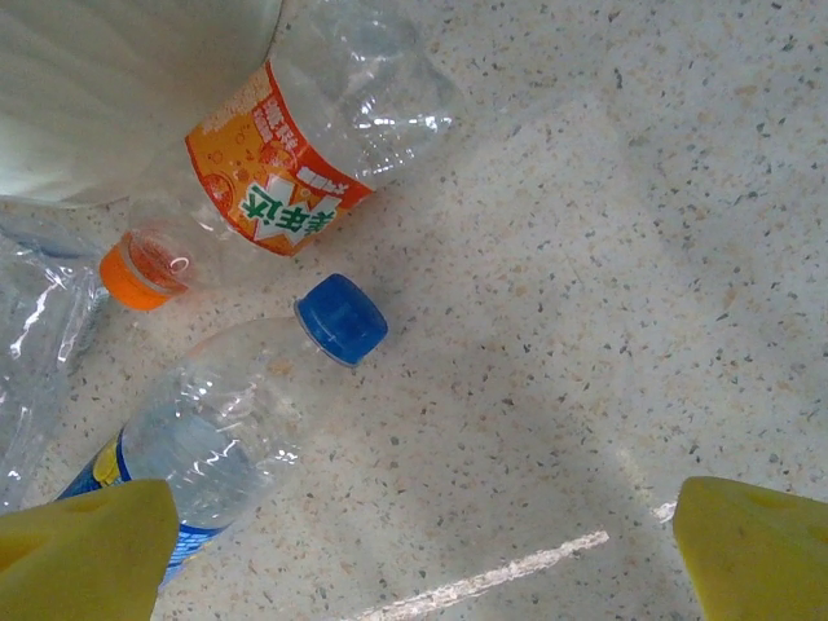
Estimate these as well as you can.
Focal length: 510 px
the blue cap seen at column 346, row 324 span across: 3.1 cm
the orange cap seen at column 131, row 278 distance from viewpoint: 20.0 cm
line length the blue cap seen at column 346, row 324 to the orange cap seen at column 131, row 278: 9.3 cm
